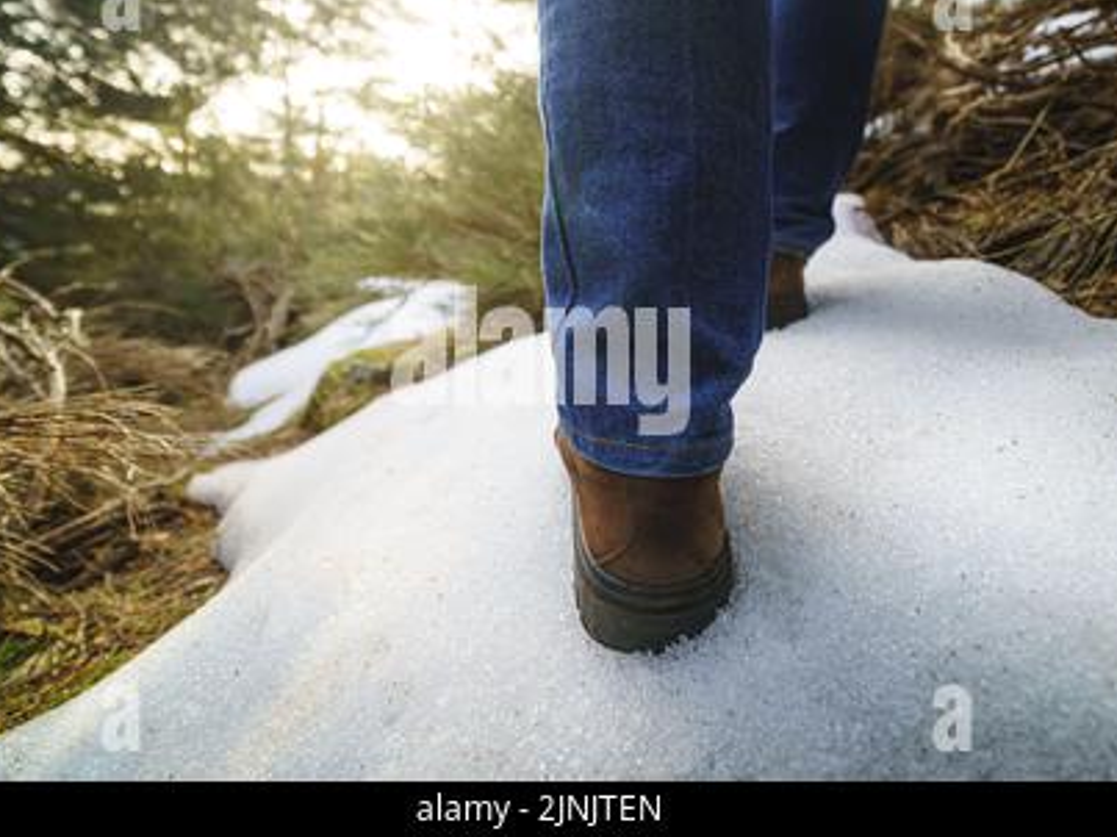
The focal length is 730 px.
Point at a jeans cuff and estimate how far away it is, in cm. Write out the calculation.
Pixel: (652, 453)
Edges: (572, 447), (724, 458)
Apparent span = √((724 − 572)² + (458 − 447)²) = 152 px
True span ≈ 7.9 cm
Depth = focal length × true span ÷ apparent span = 730 × 7.9 ÷ 152 = 37.9 cm
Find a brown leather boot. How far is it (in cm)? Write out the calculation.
Pixel: (647, 555)
Edges: (558, 433), (680, 636)
Apparent span = √((680 − 558)² + (636 − 433)²) = 237 px
True span ≈ 12.4 cm
Depth = focal length × true span ÷ apparent span = 730 × 12.4 ÷ 237 = 38.2 cm
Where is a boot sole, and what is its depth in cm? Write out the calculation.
Pixel: (647, 602)
Edges: (575, 594), (722, 605)
Apparent span = √((722 − 575)² + (605 − 594)²) = 147 px
True span ≈ 7.7 cm
Depth = focal length × true span ÷ apparent span = 730 × 7.7 ÷ 147 = 38.2 cm
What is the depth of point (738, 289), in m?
0.36
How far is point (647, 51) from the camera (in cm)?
32.3
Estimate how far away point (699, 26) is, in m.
0.32
